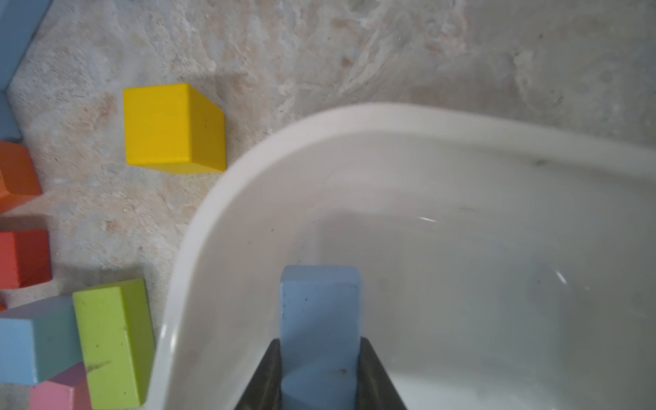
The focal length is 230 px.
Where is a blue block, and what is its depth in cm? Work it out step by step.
Position in the image: (319, 291)
Endpoints: (280, 337), (359, 338)
Apparent span = √((359 - 280)² + (338 - 337)²) = 79 px
Physical span ≈ 2.7 cm
Distance from the camera = focal length · physical span / apparent span = 230 · 2.7 / 79 = 7.9 cm
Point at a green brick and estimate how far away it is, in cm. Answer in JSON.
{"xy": [112, 313], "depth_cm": 12.0}
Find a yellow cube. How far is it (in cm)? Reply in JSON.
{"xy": [174, 121], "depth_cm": 9.5}
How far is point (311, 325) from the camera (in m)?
0.077
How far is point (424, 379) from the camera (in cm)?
11.1
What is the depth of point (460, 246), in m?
0.107
